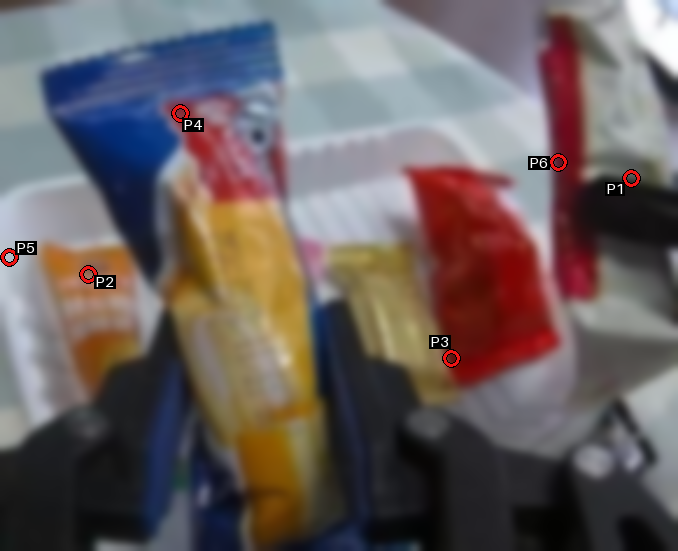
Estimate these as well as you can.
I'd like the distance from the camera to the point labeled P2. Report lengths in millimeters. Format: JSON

{"answer_mm": 236}

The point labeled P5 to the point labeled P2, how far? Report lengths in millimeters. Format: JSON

{"answer_mm": 39}

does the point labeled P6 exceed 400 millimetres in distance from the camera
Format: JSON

{"answer": false}

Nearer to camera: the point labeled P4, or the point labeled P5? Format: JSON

{"answer": "point labeled P4"}

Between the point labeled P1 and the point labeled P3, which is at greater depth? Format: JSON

{"answer": "point labeled P3"}

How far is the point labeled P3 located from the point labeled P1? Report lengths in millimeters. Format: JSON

{"answer_mm": 145}

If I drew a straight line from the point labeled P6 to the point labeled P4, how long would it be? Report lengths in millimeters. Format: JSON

{"answer_mm": 130}

